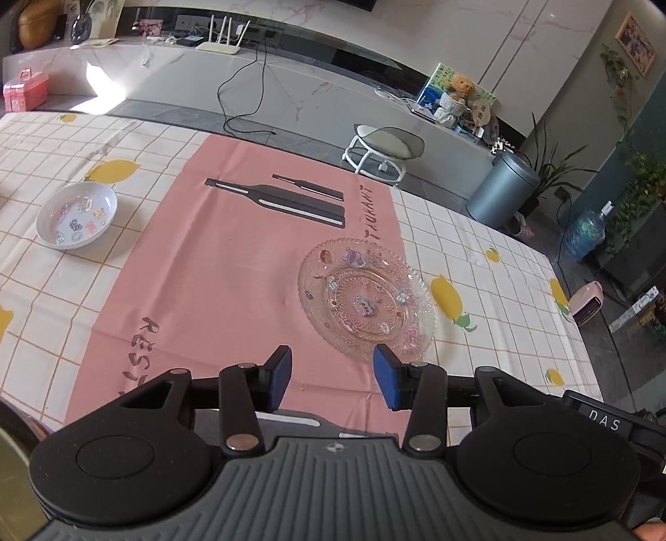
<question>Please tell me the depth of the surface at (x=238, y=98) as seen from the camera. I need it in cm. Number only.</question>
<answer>117.3</answer>
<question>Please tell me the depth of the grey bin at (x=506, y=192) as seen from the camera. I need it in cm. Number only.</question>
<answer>129.1</answer>
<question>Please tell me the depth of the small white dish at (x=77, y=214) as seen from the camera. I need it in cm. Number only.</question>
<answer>23.0</answer>
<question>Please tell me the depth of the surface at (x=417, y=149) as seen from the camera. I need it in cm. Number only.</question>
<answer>111.6</answer>
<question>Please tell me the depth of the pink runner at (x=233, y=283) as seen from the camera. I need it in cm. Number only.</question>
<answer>26.0</answer>
